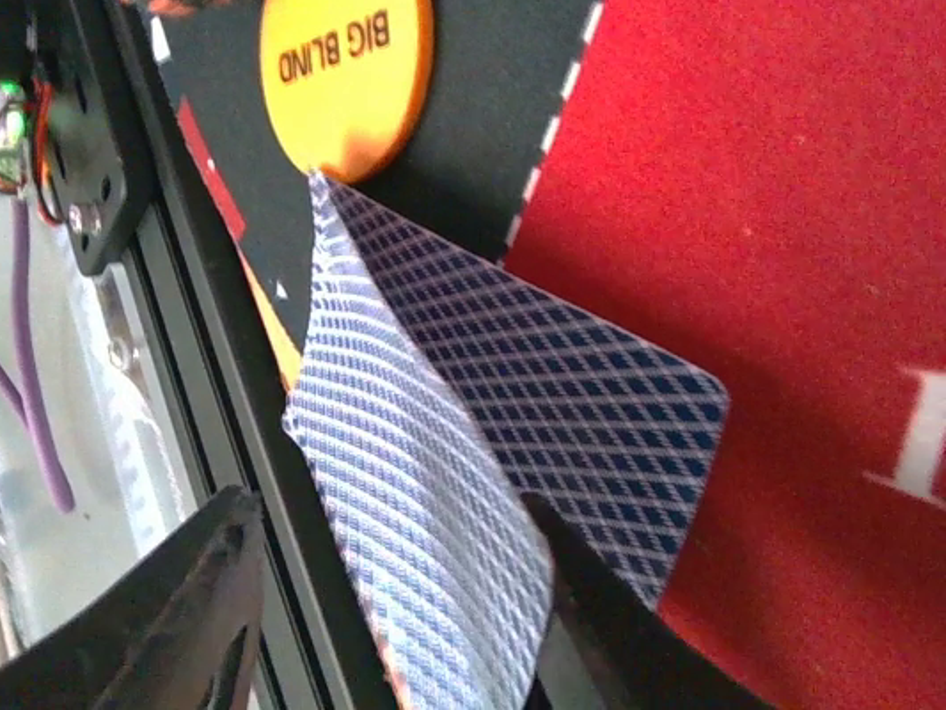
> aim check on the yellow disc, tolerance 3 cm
no
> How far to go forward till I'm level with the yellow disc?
I'd say 5.9 cm.
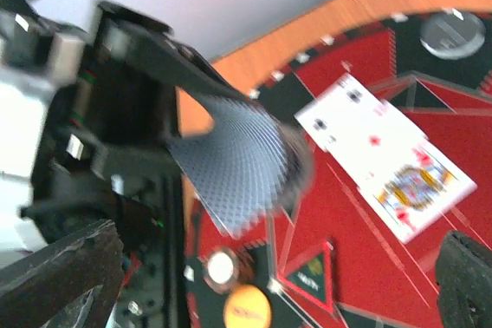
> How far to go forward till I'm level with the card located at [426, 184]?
I'd say 18.8 cm.
